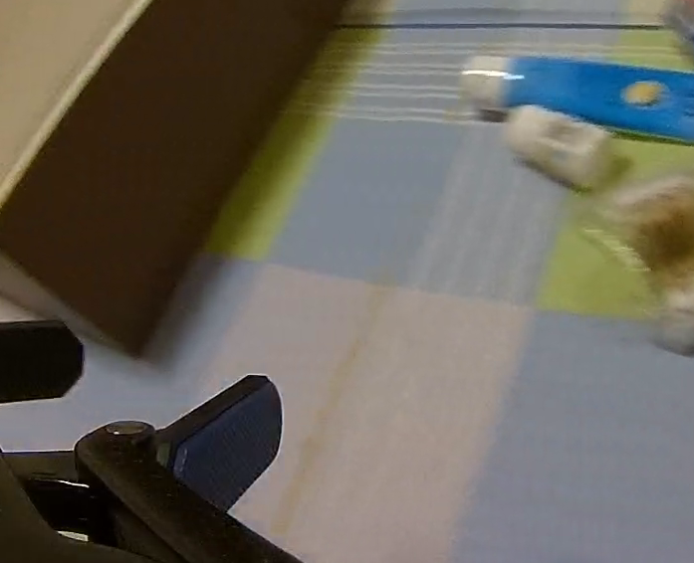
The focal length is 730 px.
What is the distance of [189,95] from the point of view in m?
0.35

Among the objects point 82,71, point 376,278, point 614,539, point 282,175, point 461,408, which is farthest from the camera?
point 82,71

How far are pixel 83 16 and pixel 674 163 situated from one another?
0.45 meters

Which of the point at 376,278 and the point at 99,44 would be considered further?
the point at 99,44

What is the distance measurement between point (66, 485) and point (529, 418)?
0.684 feet

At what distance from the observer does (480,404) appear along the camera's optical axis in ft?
0.91

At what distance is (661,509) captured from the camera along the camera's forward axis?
22.7cm

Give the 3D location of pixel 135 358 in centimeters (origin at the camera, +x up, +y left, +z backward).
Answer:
(-4.0, 10.7, -36.3)

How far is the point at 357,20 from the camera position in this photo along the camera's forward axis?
433 millimetres

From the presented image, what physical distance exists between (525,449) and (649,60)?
199mm

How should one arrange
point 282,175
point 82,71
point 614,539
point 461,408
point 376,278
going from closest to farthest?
point 614,539 → point 461,408 → point 376,278 → point 282,175 → point 82,71

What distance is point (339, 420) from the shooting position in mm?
300

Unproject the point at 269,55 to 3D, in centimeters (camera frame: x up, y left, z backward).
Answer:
(12.2, 4.5, -39.5)

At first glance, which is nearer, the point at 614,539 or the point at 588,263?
the point at 614,539

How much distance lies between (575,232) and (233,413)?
0.22 metres

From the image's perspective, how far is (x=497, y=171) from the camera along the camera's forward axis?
1.087 ft

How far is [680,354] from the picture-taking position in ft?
0.83

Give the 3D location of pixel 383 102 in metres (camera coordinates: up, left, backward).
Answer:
(0.093, -0.018, -0.385)

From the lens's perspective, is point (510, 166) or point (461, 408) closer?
point (461, 408)

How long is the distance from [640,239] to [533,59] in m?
0.12

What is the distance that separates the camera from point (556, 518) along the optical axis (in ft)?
0.80

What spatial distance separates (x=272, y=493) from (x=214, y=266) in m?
0.13

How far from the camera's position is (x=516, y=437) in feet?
0.87
